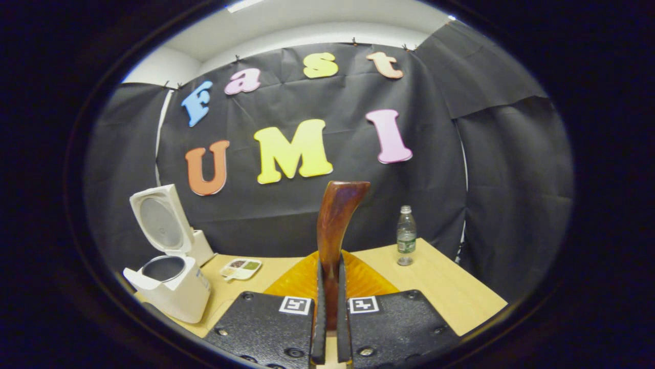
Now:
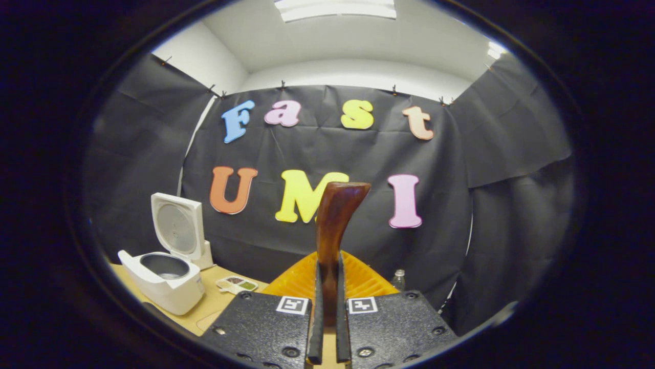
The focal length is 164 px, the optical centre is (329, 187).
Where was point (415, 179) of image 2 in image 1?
[394, 113]
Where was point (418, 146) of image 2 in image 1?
[390, 84]
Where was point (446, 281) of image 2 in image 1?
[455, 220]
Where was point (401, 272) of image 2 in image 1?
[407, 209]
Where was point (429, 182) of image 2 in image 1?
[409, 116]
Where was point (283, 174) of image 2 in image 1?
[256, 135]
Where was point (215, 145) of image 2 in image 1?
[181, 133]
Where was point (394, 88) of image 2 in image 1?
[353, 40]
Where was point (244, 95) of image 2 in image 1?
[200, 79]
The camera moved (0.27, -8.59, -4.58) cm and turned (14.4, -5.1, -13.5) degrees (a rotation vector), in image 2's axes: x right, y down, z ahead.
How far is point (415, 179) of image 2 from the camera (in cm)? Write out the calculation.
Same point in image 1: (394, 113)
Lens distortion: too large to triangulate
Depth ≈ 78.8 cm
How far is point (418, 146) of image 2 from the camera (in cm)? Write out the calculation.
Same point in image 1: (390, 84)
Lens distortion: too large to triangulate
Depth ≈ 84.0 cm
